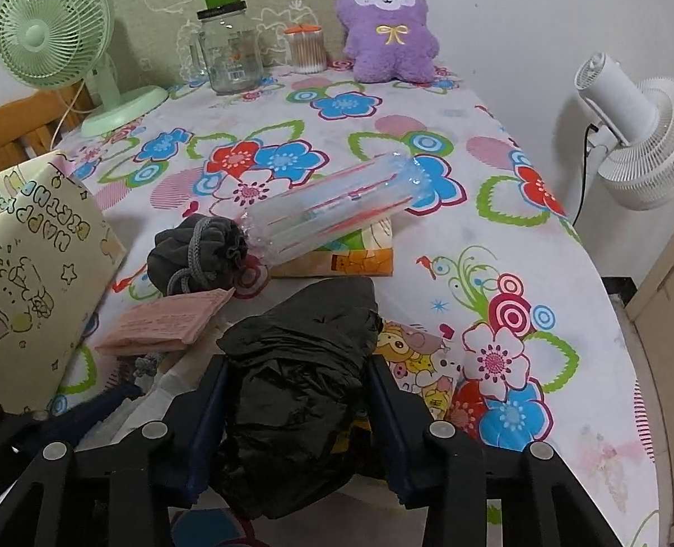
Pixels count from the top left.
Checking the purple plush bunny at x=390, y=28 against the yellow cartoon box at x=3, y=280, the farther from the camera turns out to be the purple plush bunny.
